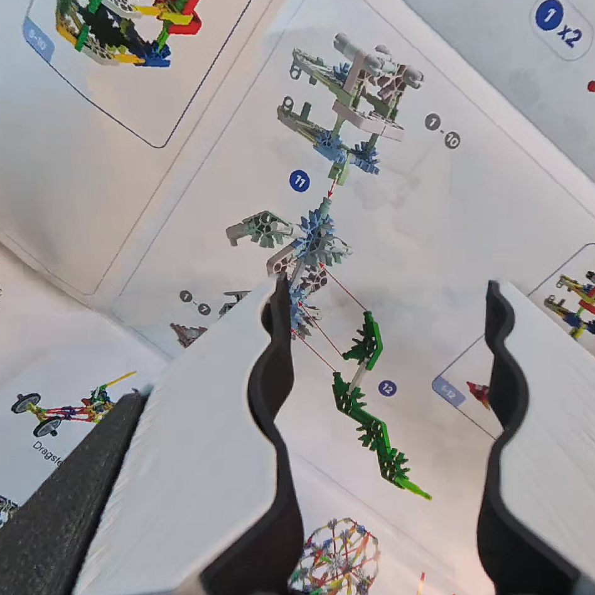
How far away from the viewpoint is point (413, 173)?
0.15 meters

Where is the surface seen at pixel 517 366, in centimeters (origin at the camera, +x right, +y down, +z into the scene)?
(4.4, 1.4, 9.2)

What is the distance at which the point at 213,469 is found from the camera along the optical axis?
8.0cm

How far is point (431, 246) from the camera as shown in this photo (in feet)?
0.50

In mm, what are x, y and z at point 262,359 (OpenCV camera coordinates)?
(-5, 13, 103)

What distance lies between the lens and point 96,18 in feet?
0.57

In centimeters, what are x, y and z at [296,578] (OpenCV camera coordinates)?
(0.2, 9.9, 17.2)

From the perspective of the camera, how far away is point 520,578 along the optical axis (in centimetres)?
6.3

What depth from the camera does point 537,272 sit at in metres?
0.14

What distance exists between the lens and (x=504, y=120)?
13.5 centimetres

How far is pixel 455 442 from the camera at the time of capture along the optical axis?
0.551ft

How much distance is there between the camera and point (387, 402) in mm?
174
